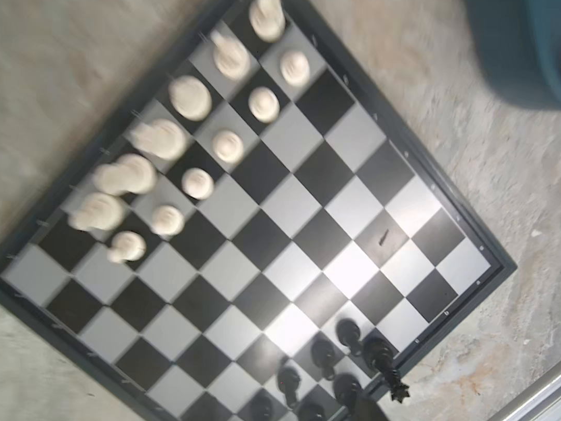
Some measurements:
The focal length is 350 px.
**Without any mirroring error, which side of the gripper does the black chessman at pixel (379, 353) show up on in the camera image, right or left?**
Right.

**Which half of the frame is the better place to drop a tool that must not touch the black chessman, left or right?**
Left.

